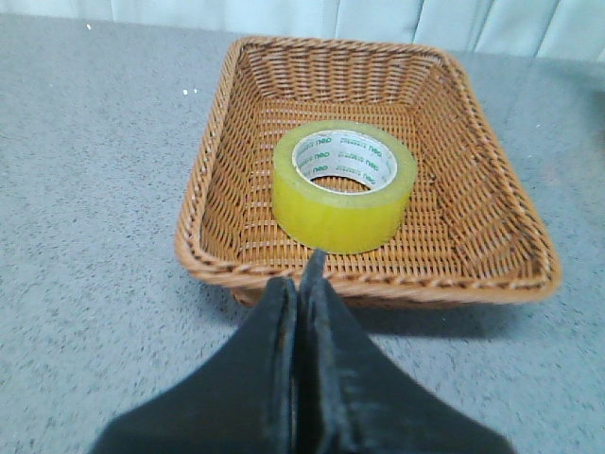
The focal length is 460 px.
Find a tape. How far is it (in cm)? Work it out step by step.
Location: (341, 222)
Endpoints: (272, 184), (411, 188)
Size in the image = √((411 - 272)² + (188 - 184)²) = 139 px
Real size ≈ 10.4 cm
Depth = focal length × real size / size in the image = 460 × 10.4 / 139 = 34.4 cm
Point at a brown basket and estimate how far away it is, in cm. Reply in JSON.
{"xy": [471, 241], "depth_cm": 36.4}
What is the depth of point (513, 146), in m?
0.516
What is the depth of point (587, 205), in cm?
44.7
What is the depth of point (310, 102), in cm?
52.8
